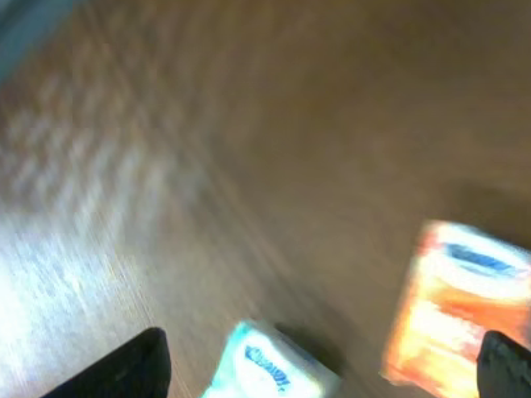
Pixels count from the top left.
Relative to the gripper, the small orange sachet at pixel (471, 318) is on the right.
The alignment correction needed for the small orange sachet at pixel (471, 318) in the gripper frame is 6.0 centimeters right and 4.6 centimeters down.
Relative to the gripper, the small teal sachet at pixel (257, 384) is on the left.
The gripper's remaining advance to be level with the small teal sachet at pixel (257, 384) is 7.4 centimeters.
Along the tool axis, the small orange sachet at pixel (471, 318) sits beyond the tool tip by 6.5 centimeters.
